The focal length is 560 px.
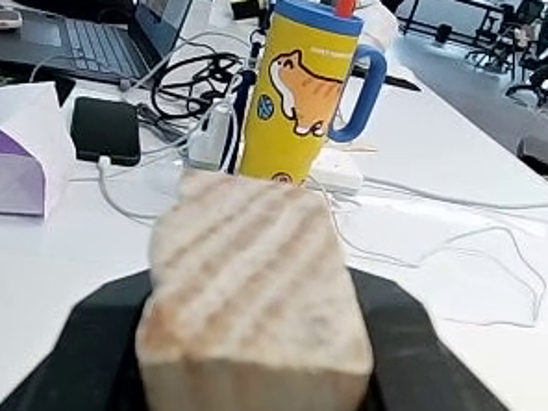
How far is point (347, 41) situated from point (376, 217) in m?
0.23

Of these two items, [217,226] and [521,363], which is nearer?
[217,226]

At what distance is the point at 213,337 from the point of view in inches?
2.38

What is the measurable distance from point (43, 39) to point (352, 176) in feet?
1.94

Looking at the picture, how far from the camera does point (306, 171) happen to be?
581mm

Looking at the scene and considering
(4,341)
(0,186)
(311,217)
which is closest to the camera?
(311,217)

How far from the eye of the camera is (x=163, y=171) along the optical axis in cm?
63.3

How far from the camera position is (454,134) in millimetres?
1137

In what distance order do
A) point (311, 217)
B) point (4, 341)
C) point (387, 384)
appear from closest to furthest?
point (387, 384) → point (311, 217) → point (4, 341)

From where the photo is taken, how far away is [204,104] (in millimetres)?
838

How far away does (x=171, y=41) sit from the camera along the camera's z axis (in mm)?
889

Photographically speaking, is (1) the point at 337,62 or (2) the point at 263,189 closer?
(2) the point at 263,189

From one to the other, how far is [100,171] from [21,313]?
24.6cm

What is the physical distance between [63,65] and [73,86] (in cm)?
6.3

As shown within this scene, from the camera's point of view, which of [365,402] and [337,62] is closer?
[365,402]

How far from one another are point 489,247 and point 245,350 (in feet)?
2.22

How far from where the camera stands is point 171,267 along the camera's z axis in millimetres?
68

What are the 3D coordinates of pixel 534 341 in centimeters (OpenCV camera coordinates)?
(23.4, 12.4, 51.3)

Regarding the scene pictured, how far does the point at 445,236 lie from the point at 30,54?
659 mm

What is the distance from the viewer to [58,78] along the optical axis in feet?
2.67

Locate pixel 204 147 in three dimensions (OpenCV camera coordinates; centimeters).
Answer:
(-8.3, -6.9, 66.7)

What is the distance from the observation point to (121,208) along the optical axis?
52.7 cm

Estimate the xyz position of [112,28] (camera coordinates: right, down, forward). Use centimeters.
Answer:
(-32.9, -35.6, 114.5)
